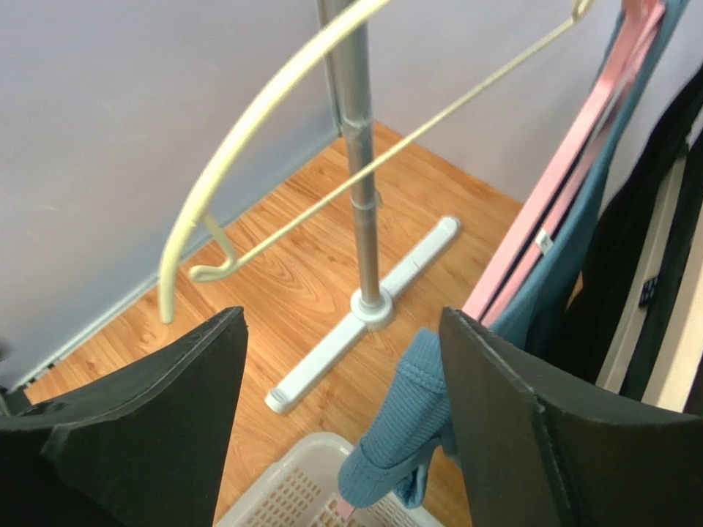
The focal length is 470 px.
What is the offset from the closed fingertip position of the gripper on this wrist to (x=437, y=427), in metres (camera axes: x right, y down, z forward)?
(0.036, 0.045, 0.028)

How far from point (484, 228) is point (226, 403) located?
650 millimetres

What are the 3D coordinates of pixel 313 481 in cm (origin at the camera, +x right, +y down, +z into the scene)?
(-4.1, 23.2, 50.1)

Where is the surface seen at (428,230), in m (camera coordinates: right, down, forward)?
(0.118, -0.051, 0.732)

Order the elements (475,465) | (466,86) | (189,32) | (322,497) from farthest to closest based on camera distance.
(466,86)
(189,32)
(322,497)
(475,465)

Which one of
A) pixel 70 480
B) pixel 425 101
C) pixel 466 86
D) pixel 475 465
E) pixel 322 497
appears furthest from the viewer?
pixel 425 101

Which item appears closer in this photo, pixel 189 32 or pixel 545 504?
pixel 545 504

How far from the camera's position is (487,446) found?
10.0cm

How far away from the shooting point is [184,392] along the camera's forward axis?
3.64 inches

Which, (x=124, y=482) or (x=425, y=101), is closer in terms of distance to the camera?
(x=124, y=482)

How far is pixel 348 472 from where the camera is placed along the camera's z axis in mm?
182

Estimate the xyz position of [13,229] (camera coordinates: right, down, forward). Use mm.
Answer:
(-421, -43, 575)

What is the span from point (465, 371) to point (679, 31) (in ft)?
1.632

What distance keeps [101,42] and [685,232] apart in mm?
594

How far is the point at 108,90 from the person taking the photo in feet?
1.864

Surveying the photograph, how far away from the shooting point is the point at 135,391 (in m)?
0.080

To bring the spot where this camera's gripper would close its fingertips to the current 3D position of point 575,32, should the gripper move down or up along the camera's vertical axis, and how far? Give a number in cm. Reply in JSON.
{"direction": "up", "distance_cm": 26.5}

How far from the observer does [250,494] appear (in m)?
0.454

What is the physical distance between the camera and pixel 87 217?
63.9 centimetres

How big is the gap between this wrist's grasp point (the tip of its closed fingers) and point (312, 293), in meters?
0.544

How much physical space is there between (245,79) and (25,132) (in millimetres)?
306

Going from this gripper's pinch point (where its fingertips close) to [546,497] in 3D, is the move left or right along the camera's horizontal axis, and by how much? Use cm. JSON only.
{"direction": "right", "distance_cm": 3.2}

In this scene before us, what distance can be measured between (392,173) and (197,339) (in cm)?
71.9

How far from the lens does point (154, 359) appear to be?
0.098 metres

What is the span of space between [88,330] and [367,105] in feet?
1.950

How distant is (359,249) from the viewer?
0.517 m

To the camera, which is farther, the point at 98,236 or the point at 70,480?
the point at 98,236
